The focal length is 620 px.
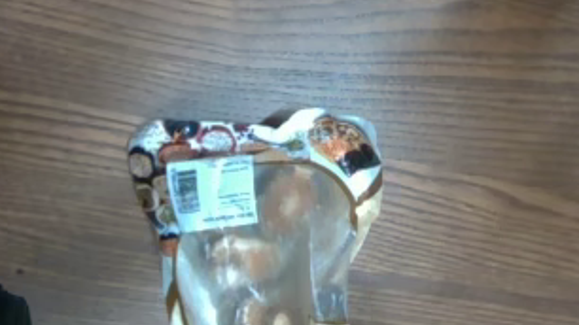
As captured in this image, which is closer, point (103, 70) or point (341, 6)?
point (103, 70)

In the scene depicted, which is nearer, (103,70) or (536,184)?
(103,70)

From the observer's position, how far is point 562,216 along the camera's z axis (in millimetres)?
429

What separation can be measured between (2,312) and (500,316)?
38.0 cm

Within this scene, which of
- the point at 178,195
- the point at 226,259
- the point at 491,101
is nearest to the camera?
the point at 178,195

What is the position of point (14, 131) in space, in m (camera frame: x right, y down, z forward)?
(-0.155, -0.018, 0.352)

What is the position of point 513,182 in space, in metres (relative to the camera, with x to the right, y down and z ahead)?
(0.154, 0.013, 0.420)

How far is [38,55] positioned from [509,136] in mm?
306

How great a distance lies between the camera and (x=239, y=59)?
1.239ft

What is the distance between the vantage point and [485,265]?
416mm

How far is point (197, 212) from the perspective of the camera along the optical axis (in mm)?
350

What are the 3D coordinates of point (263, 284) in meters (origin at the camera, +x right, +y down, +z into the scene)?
(-0.015, 0.073, 0.382)

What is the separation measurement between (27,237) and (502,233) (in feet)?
0.979

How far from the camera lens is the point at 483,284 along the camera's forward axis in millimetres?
416

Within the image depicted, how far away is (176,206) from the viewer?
352 millimetres

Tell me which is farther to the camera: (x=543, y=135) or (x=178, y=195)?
(x=543, y=135)

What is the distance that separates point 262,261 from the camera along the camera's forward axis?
0.377 m

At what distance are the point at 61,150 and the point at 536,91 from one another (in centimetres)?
31.4

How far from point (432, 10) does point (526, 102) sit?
0.094m

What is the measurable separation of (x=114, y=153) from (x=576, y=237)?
317 mm

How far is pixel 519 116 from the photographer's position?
42.0 centimetres

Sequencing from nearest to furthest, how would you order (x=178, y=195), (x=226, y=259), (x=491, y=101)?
(x=178, y=195)
(x=226, y=259)
(x=491, y=101)

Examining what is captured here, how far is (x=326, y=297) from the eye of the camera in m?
0.380
